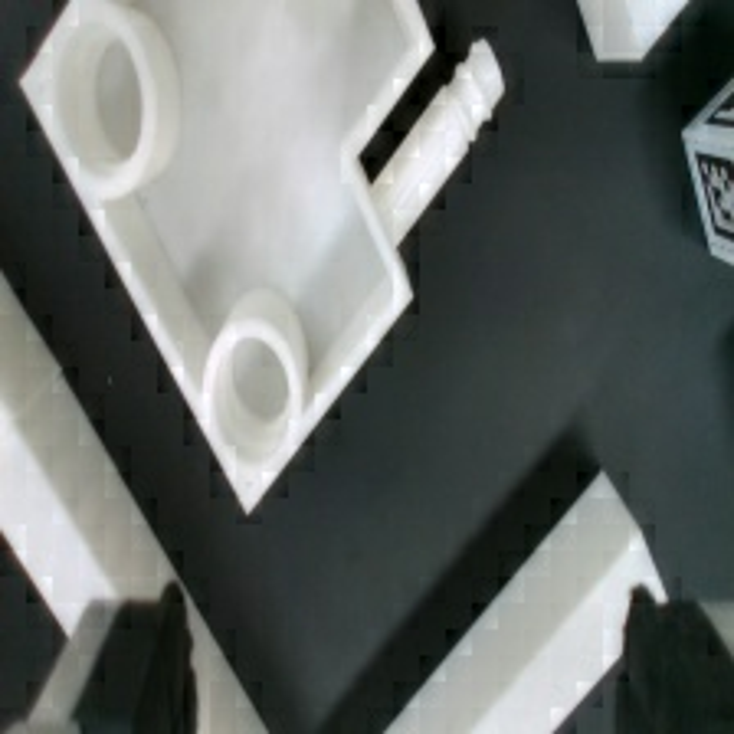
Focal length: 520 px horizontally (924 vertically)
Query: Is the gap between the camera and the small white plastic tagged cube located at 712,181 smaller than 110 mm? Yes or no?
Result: No
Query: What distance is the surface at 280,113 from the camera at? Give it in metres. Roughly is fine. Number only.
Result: 0.18
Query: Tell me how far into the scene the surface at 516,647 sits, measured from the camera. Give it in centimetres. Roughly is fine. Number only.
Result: 19
